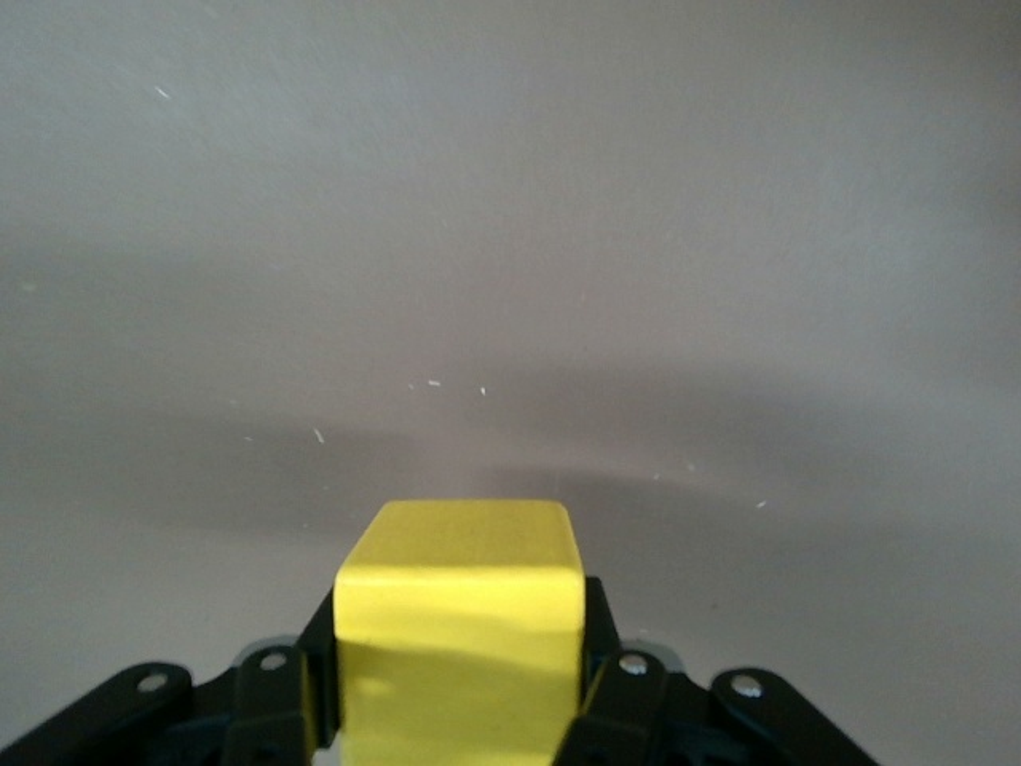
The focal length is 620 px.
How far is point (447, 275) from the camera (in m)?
0.249
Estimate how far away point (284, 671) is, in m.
0.113
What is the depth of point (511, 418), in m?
0.263
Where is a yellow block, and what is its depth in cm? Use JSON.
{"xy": [458, 594], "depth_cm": 12.5}
